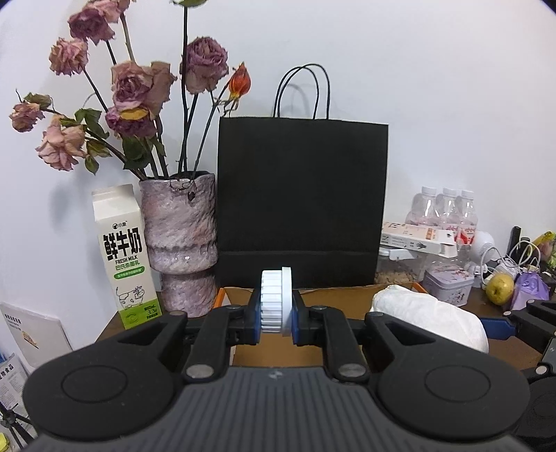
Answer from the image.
compared to the round white ribbed plastic lid, the white milk carton near x=122, y=257 is more to the left in this shot.
the white milk carton near x=122, y=257 is the destination; in depth from the camera, the round white ribbed plastic lid goes farther
